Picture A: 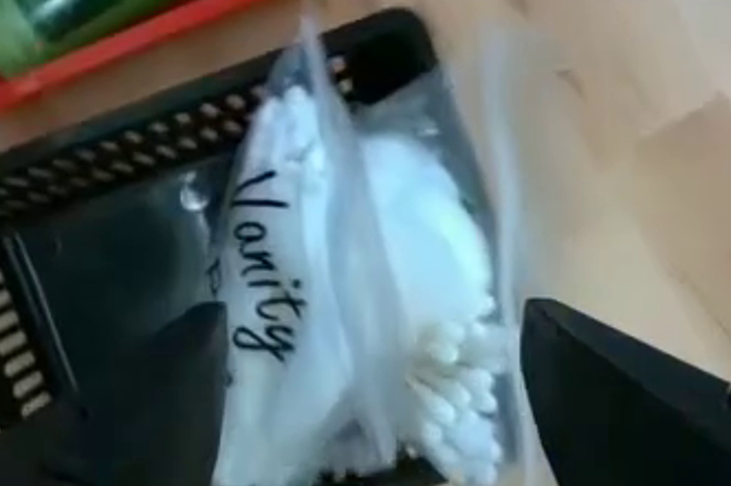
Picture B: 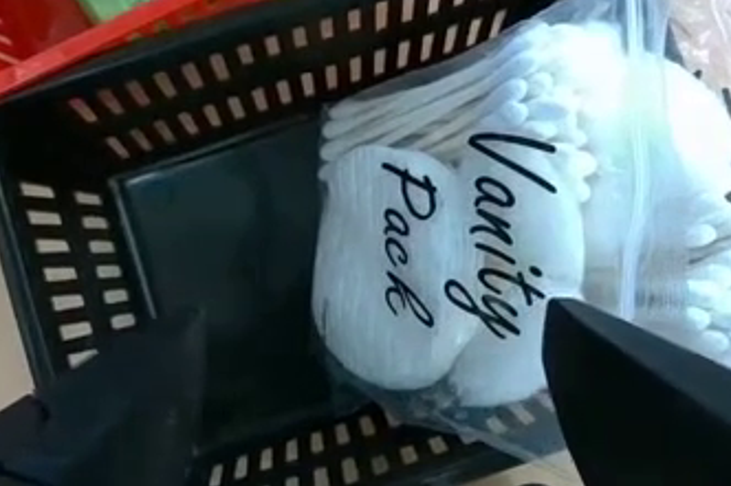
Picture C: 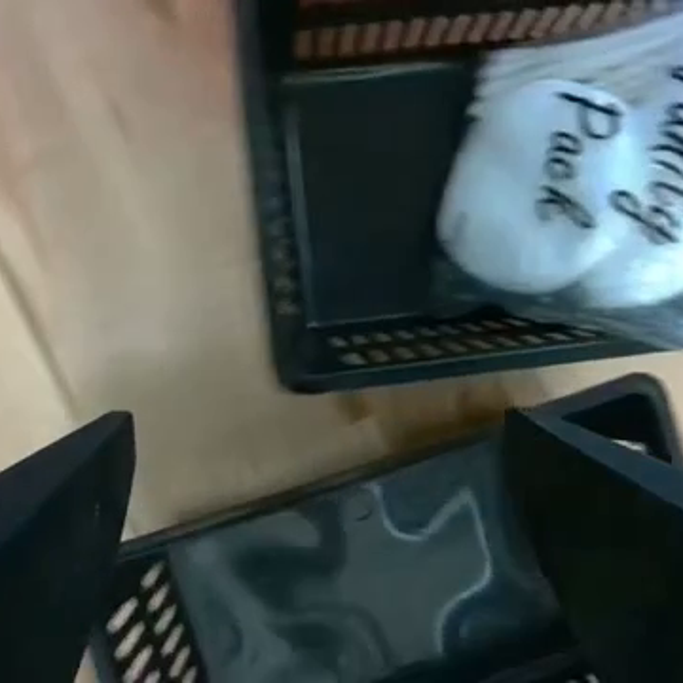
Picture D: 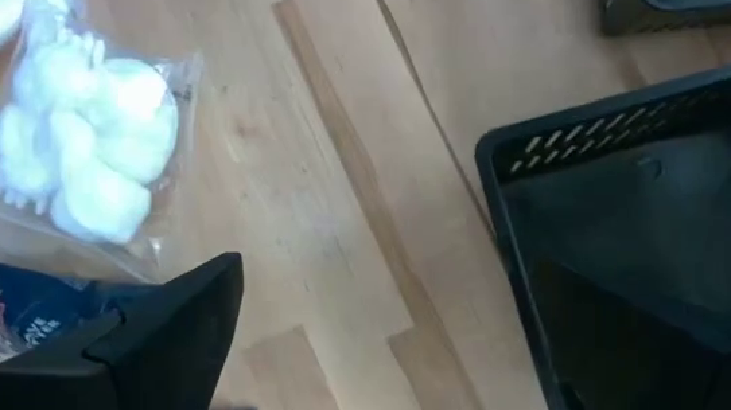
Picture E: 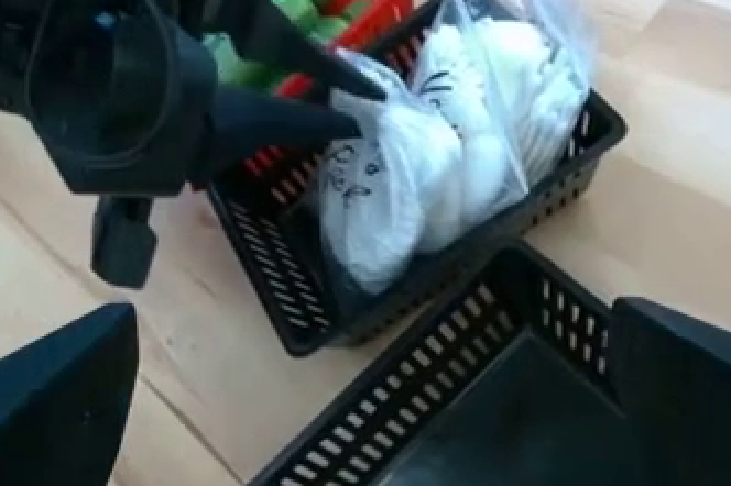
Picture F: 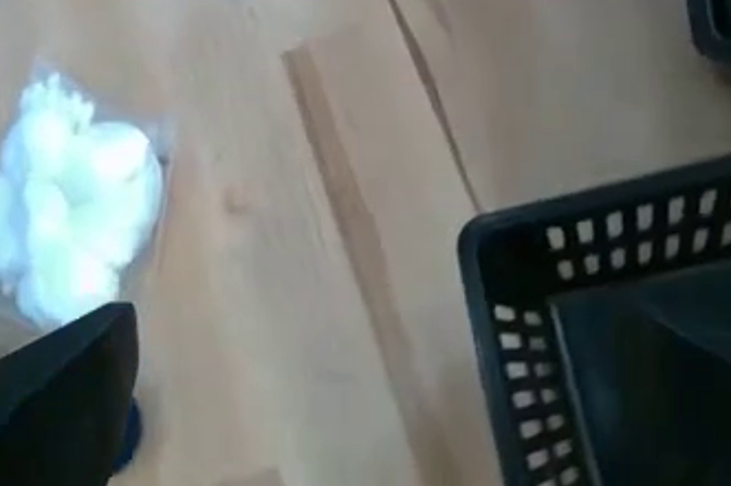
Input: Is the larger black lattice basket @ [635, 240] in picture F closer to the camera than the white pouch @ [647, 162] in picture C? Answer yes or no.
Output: no
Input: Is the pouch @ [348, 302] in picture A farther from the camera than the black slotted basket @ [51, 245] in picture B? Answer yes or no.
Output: no
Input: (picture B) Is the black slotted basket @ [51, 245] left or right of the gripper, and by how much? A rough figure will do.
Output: left: 0.08 metres
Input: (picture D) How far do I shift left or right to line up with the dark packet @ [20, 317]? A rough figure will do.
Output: left: 0.14 metres
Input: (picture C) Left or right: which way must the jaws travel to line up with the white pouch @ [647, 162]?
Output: right
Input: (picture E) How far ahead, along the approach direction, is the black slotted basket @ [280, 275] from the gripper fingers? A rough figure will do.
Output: ~0.19 metres
